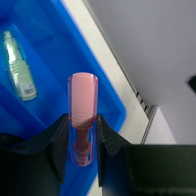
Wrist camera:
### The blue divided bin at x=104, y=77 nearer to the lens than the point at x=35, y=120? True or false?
False

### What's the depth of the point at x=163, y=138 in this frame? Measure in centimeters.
About 51.8 cm

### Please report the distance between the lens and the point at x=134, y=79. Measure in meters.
About 0.458 m

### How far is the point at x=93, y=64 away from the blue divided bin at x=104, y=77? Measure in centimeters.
About 2.2 cm

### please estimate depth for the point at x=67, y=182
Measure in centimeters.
About 17.4 cm

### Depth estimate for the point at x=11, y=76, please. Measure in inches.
About 7.2 in

